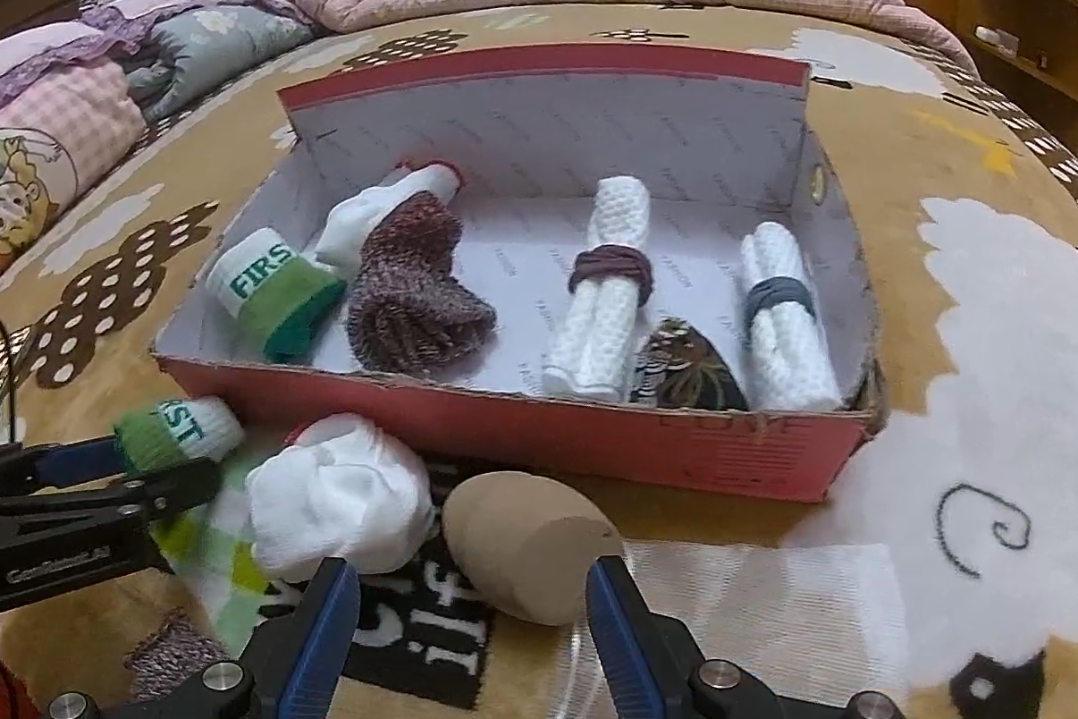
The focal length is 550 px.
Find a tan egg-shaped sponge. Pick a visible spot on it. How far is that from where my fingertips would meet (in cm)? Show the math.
Where the fingertips would meet: at (480, 580), depth ≈ 12.9 cm
Tan egg-shaped sponge: at (526, 539), depth ≈ 14.1 cm
Forward = object depth - fingertip depth = 14.1 - 12.9 = 1.2 cm
Right of the fingertips ≈ 1.2 cm
Down from the fingertips ≈ -0.8 cm
Straight-line distance = sqrt(forward^2 + right^2 + down^2) = sqrt(1.2^2 + 1.2^2 + (-0.8)^2) = 1.9 cm
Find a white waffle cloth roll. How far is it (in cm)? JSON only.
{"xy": [789, 358], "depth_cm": 15.8}
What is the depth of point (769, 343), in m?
0.167
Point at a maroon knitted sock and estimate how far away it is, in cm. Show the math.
Location: (408, 321)
Edges: (381, 221), (437, 365)
Span in the image = sqrt((437 - 381)^2 + (365 - 221)^2) = 155 px
Physical span ≈ 6.2 cm
Distance from the camera = focal length * physical span / span in the image = 550 * 6.2 / 155 = 22.0 cm
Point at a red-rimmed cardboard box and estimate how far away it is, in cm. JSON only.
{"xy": [531, 123], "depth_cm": 24.4}
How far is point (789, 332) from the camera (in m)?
0.163
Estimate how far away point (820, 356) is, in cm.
15.5
